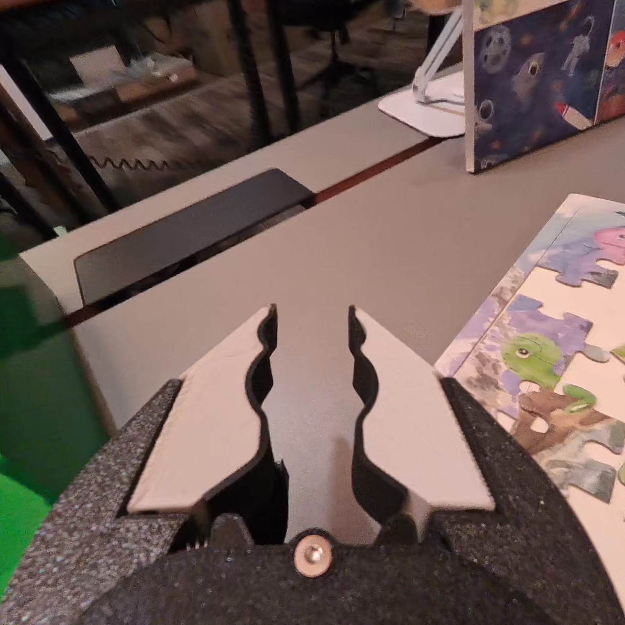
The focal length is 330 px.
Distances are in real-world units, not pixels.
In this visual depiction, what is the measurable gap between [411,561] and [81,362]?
29.2cm

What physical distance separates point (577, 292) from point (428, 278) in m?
0.099

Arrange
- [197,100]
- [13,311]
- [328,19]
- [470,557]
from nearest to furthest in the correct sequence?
[470,557] < [13,311] < [328,19] < [197,100]

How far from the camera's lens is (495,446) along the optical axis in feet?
0.232

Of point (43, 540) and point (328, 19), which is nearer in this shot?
point (43, 540)

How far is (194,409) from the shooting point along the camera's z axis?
0.267 feet

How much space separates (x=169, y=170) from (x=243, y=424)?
8.256 ft

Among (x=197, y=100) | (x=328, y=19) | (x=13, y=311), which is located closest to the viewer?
(x=13, y=311)

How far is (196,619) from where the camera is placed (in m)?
0.041

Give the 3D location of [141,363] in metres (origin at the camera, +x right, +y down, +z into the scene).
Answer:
(-0.130, 0.041, 0.252)

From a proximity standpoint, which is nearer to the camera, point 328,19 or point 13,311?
point 13,311

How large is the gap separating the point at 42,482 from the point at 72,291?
0.274 m

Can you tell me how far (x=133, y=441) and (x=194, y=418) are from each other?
0.014 meters

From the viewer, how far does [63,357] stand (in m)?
0.227

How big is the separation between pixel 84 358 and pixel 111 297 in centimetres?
7.6

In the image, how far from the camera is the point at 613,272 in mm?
234

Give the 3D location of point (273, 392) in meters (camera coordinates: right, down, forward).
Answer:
(-0.026, 0.055, 0.215)

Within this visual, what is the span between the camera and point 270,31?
1.723m

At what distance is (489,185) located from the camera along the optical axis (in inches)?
13.08

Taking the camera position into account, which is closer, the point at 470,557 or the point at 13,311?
the point at 470,557

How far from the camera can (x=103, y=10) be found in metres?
1.171

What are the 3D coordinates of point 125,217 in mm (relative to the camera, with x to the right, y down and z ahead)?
(-225, -109, 414)

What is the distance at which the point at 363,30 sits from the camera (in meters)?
3.591
